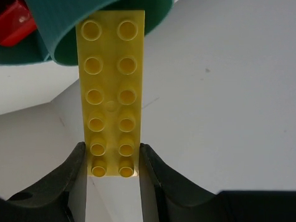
To pick up the long yellow lego plate near (110,86), how wide is it across? Round it. A gripper closing on the long yellow lego plate near (110,86) needs an opening of about 0.03 m.
camera to the long yellow lego plate near (110,86) distance pls
Round it. Along the camera's viewing axis, the long yellow lego plate near (110,86) is 0.12 m out.
Roughly how long would you say the long yellow lego plate near (110,86) is? Round it. Taking its longest dimension, the long yellow lego plate near (110,86) measures about 0.08 m.
